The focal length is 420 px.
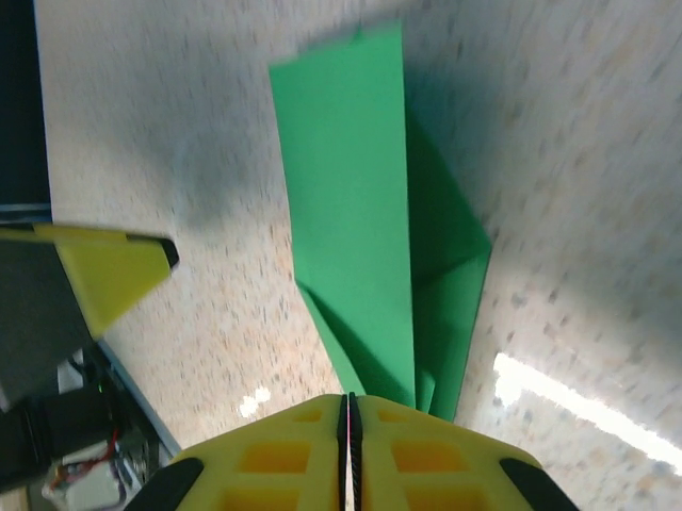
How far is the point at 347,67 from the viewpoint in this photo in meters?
0.118

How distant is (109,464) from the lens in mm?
485

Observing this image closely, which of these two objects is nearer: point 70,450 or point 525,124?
point 525,124

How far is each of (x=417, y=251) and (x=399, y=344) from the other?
0.034 m

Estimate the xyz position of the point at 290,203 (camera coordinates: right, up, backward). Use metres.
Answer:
(-0.023, 0.024, -0.181)

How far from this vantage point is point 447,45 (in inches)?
5.10

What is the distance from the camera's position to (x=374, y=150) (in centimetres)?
11.9

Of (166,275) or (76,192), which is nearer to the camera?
(166,275)

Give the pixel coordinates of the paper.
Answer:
[362, 213]

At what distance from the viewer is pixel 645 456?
10.6 cm

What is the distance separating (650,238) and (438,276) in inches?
2.33

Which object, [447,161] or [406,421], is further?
[447,161]

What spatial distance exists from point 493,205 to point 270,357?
5.80 inches

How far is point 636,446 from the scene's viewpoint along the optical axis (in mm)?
107

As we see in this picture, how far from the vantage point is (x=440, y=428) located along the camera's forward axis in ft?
0.235

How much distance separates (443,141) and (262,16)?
0.384 feet

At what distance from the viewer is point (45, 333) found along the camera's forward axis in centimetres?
13.8

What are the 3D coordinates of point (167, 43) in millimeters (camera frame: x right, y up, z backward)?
(-110, 137, -261)
